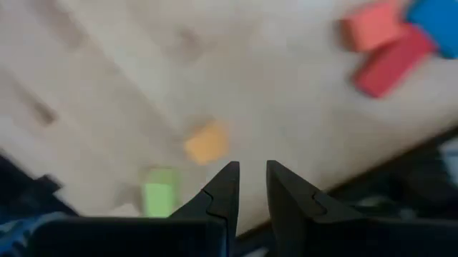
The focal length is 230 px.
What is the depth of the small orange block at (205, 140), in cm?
21.7
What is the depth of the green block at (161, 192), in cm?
25.8
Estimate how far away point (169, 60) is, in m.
0.218
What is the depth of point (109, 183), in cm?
28.0
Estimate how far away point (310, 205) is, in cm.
6.5
